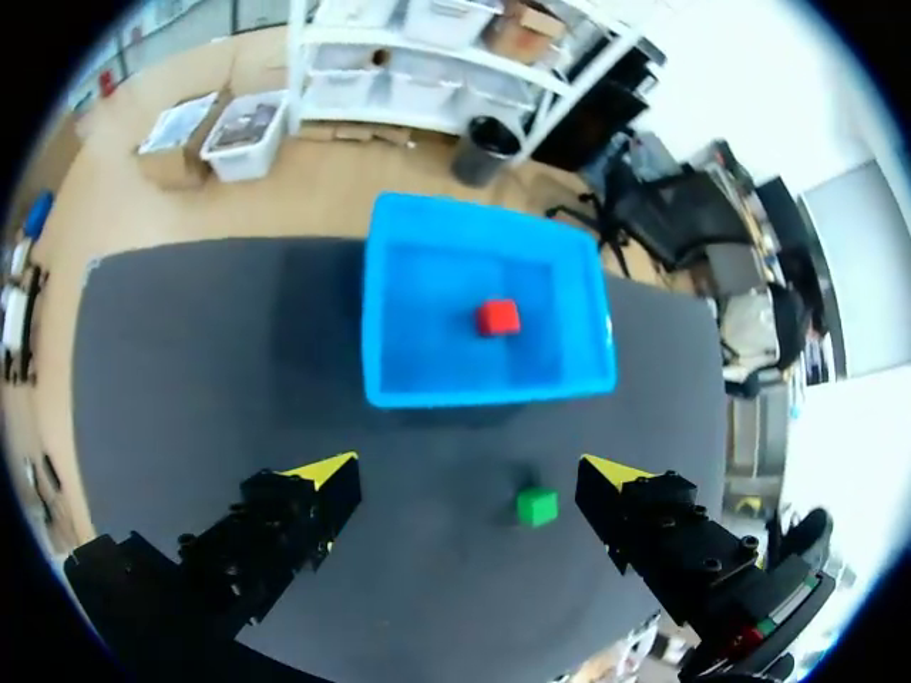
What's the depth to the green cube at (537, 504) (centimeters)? Roughly 26.4 cm.
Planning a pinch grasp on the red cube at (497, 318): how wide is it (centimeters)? Roughly 4.1 cm.
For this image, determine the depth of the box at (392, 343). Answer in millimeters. Roughly 267 mm.
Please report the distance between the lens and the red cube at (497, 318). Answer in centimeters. Roughly 27.7 cm.
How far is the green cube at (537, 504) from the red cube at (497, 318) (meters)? Roughly 0.188 m.
